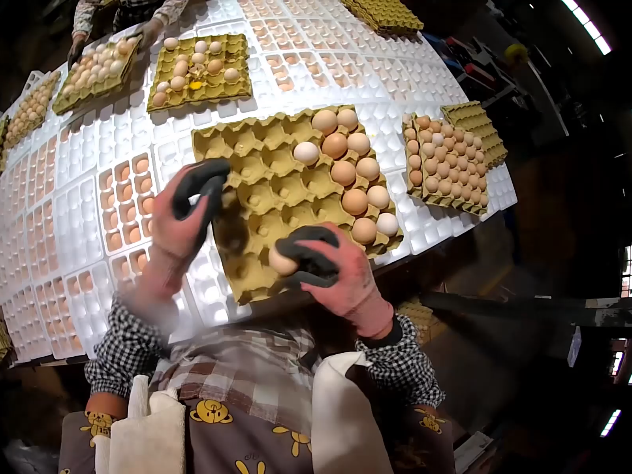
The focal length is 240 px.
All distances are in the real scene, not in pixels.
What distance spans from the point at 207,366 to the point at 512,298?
2.540 metres

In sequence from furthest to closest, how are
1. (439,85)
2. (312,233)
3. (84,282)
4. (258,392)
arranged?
(439,85) > (84,282) > (312,233) > (258,392)

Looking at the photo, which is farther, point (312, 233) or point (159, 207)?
point (312, 233)

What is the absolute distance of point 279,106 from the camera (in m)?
0.585

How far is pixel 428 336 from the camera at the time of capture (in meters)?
1.488

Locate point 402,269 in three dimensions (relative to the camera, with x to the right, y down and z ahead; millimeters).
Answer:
(560, 210, 1482)

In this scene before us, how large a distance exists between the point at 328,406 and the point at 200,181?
0.878 ft

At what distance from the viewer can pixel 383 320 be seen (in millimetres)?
280

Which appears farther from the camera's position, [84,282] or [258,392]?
[84,282]

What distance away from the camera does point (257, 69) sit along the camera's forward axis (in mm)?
589

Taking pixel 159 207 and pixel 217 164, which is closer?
pixel 159 207

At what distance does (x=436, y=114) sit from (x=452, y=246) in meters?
1.102

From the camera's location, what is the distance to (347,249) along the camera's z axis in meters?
0.275

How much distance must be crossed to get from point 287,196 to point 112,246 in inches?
18.10

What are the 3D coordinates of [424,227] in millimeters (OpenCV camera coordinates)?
(320, -27, 663)

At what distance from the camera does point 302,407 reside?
0.660ft

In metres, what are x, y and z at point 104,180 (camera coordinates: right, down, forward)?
(-0.556, -0.153, 0.446)

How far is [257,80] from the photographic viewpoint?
58.8cm

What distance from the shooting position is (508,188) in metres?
0.826

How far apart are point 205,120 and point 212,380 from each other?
0.584m

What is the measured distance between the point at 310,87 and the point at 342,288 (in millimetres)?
615

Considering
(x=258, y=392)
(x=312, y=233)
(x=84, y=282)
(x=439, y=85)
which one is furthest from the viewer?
(x=439, y=85)

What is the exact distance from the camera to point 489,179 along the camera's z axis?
802 millimetres
